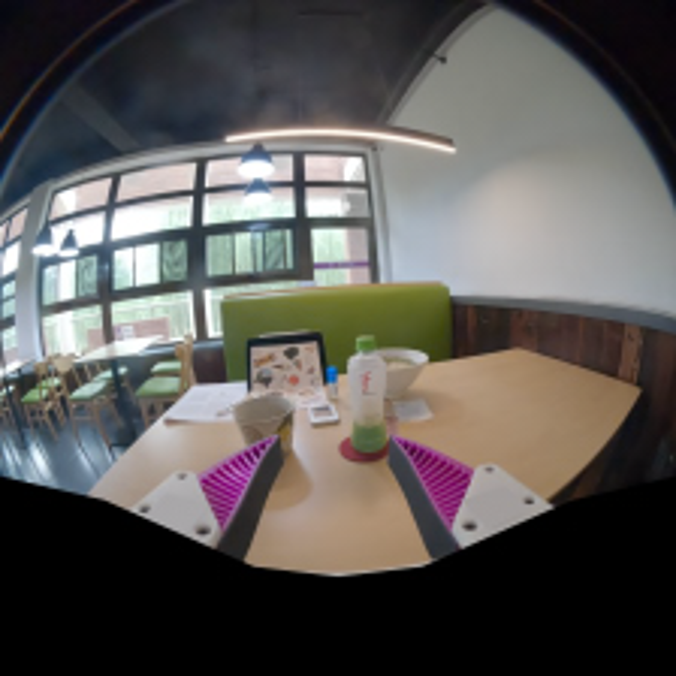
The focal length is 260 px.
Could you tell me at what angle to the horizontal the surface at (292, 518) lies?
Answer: 0 degrees
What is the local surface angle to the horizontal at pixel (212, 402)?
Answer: 1 degree
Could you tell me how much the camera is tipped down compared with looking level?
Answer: 9 degrees
